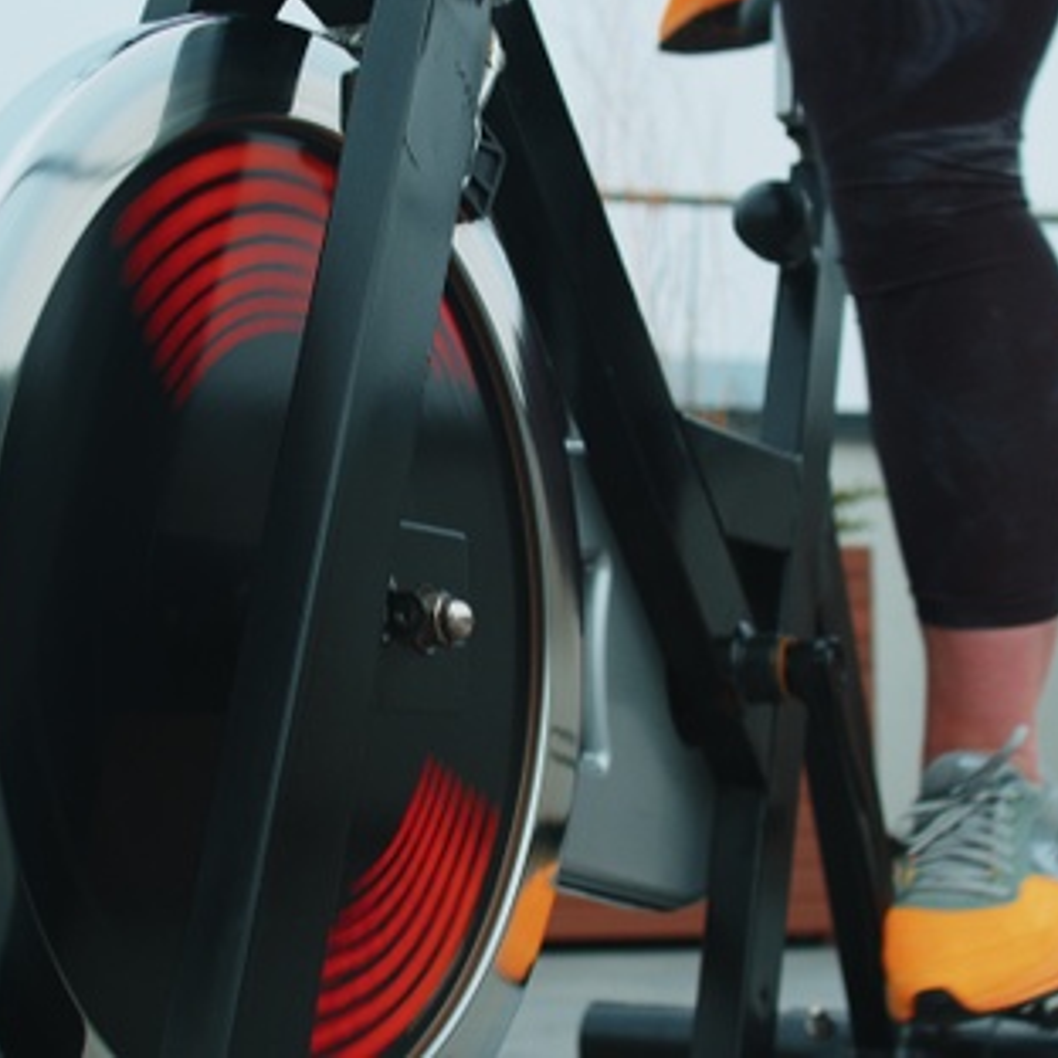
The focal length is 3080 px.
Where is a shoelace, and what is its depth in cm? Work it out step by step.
Position in the image: (968, 829)
Edges: (934, 890), (1022, 730)
Apparent size = √((1022 − 934)² + (890 − 730)²) = 183 px
Physical size ≈ 9.0 cm
Distance from the camera = focal length × physical size / apparent size = 3080 × 9.0 / 183 = 151.5 cm
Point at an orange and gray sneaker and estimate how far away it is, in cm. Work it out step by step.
Position in the image: (991, 900)
Edges: (988, 1015), (1015, 734)
Apparent size = √((1015 − 988)² + (1015 − 734)²) = 282 px
Physical size ≈ 14.0 cm
Distance from the camera = focal length × physical size / apparent size = 3080 × 14.0 / 282 = 152.9 cm
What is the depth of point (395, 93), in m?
1.166
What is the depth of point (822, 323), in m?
1.693
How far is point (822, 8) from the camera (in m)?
1.484
